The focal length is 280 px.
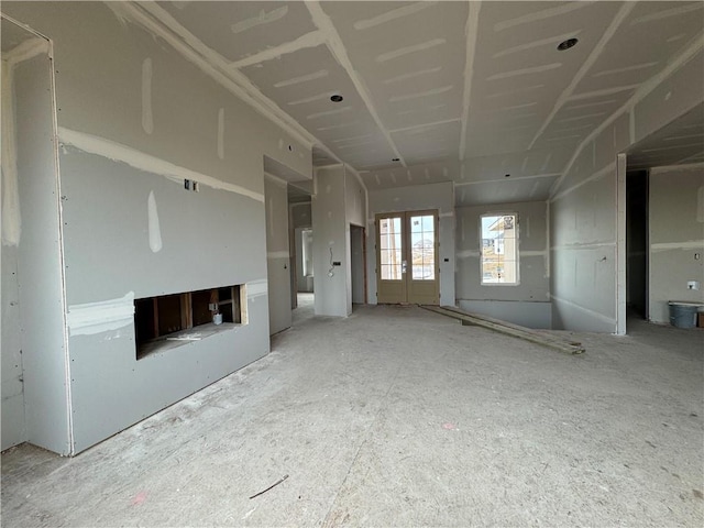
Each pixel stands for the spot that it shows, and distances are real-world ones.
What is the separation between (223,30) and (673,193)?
6981 mm

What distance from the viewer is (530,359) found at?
3268 millimetres

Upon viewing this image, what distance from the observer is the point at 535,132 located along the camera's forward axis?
15.0 feet

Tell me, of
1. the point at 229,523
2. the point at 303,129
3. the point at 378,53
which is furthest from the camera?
the point at 303,129

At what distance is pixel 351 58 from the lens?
270cm

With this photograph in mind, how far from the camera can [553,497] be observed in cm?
140

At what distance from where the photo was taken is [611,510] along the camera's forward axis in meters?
1.32

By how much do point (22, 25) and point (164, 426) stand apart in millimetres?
2648

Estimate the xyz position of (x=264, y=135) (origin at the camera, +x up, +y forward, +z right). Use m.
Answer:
(1.63, 3.54, -1.11)

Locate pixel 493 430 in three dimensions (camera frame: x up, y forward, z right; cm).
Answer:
(-116, 194, 98)

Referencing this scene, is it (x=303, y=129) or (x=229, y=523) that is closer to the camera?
(x=229, y=523)

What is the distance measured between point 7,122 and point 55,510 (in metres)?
2.27

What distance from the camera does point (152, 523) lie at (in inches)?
51.0

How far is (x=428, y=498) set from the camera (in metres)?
1.40

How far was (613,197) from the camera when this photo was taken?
416 cm

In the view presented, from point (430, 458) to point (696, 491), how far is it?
1.31 m

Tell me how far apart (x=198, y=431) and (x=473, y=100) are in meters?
4.49

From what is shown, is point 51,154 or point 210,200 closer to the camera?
point 51,154

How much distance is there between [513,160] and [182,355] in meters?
6.65

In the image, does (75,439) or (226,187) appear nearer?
(75,439)

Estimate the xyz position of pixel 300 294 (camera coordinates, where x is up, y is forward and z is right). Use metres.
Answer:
(-1.14, 10.54, -1.93)

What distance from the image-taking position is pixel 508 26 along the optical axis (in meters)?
2.38

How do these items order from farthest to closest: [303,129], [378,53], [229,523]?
[303,129]
[378,53]
[229,523]
